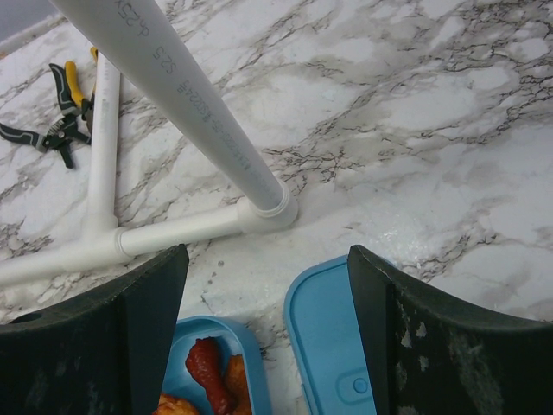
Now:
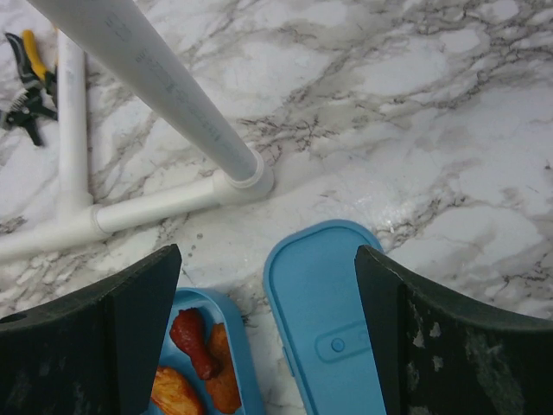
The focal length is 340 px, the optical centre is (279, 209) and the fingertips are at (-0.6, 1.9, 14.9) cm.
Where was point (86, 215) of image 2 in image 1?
[111, 237]
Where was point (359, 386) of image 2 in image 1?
out of view
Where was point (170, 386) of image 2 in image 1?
out of view
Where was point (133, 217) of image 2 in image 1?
[156, 241]
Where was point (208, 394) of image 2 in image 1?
out of view
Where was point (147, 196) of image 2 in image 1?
[170, 221]
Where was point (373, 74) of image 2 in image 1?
[400, 109]
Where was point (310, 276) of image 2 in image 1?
[332, 310]
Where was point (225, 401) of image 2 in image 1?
out of view
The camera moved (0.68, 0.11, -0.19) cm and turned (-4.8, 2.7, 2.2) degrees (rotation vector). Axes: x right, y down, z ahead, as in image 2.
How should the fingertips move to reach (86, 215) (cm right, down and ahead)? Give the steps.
Same point in image 1: (111, 237)
Lens distortion: small
Corrected for the turn = (111, 237) rotated by (4.8, -2.7, -2.2) degrees = (92, 216)
Shift in x = 92 - 86 = 6 px, too small to triangulate
Depth: about 30.8 cm
Right of the camera = (x - centre x) * depth / focal length = (86 - 279) * 30.8 / 340 = -17.5 cm
Down from the camera = (y - centre y) * depth / focal length = (215 - 209) * 30.8 / 340 = 0.5 cm
Offset = (right, down, depth) - fingertips = (-17.5, 0.5, 30.8) - (-0.6, 1.9, 14.9) = (-16.9, -1.4, 15.9) cm
Between the fingers? no
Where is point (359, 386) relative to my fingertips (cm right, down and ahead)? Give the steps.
Same point in image 1: out of view, so can't triangulate
Depth: about 25.1 cm
Right of the camera = (x - centre x) * depth / focal length = (359 - 279) * 25.1 / 340 = 5.9 cm
Down from the camera = (y - centre y) * depth / focal length = (386 - 209) * 25.1 / 340 = 13.1 cm
Offset = (right, down, depth) - fingertips = (5.9, 13.1, 25.1) - (-0.6, 1.9, 14.9) = (6.5, 11.2, 10.2) cm
Between the fingers? no
